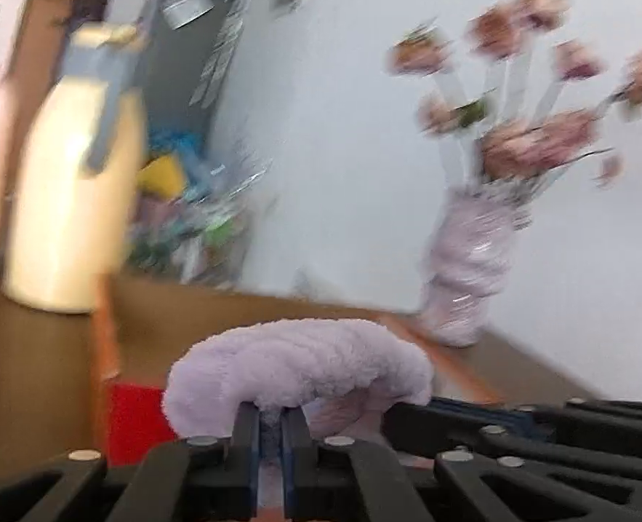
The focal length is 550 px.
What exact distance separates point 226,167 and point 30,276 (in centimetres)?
229.9

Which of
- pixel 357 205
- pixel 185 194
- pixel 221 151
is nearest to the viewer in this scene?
pixel 357 205

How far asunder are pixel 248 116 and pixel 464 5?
4.991 ft

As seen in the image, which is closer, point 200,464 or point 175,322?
point 200,464

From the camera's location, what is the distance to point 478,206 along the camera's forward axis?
0.804 metres

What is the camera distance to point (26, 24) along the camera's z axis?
404.5cm

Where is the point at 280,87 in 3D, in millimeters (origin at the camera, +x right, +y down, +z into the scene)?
(-169, -756, 2288)

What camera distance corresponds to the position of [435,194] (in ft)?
4.254

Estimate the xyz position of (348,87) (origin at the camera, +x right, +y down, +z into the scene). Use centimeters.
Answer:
(9.8, -57.5, 174.9)

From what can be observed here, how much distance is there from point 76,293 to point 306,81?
66.69 inches

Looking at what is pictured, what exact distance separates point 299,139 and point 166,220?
3.012 feet

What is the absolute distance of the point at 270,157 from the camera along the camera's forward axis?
2275 millimetres

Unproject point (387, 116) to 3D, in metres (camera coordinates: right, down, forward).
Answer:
(0.194, -0.416, 1.526)

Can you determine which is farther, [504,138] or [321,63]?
[321,63]

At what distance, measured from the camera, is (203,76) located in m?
3.043

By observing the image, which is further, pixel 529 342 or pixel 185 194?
pixel 185 194

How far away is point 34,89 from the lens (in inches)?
167.05

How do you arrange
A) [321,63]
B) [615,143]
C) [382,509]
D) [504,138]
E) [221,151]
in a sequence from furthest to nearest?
[221,151] → [321,63] → [615,143] → [504,138] → [382,509]

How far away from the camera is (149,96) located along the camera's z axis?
296.3cm

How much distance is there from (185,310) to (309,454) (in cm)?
47.5

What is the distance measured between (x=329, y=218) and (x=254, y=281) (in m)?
0.597

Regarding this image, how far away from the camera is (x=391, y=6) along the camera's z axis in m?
1.565

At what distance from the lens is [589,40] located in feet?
2.940
